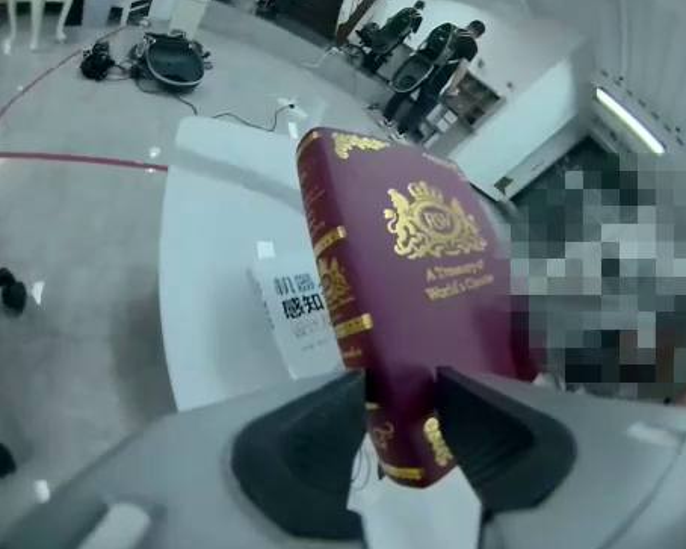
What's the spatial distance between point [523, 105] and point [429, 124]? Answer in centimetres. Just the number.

135.5

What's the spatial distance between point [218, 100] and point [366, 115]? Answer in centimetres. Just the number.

174.4

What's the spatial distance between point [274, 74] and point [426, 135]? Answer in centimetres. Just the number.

210.7

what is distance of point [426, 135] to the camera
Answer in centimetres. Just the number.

267.0

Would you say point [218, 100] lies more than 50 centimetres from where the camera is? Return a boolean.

true

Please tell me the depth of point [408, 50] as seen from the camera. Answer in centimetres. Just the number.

269.0

